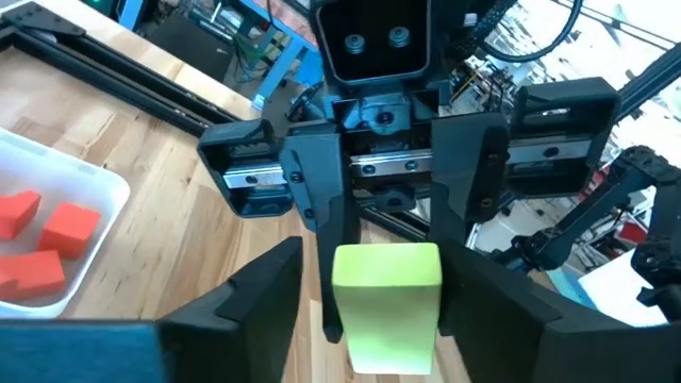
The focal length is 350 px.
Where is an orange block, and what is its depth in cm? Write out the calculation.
Position in the image: (71, 222)
Endpoints: (61, 256), (76, 206)
Size in the image = sqrt((76 - 61)^2 + (256 - 206)^2) = 52 px
True size: about 4.1 cm
Depth = focal length * true size / size in the image = 350 * 4.1 / 52 = 27.6 cm
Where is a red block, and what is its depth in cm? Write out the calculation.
Position in the image: (34, 267)
Endpoints: (29, 254), (34, 297)
Size in the image = sqrt((34 - 29)^2 + (297 - 254)^2) = 43 px
True size: about 3.3 cm
Depth = focal length * true size / size in the image = 350 * 3.3 / 43 = 26.9 cm
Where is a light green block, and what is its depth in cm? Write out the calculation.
Position in the image: (386, 278)
Endpoints: (338, 309), (438, 309)
Size in the image = 438 - 338 = 100 px
True size: about 3.2 cm
Depth = focal length * true size / size in the image = 350 * 3.2 / 100 = 11.2 cm
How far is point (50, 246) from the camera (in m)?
0.271
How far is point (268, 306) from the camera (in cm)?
6.8
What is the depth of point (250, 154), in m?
0.197
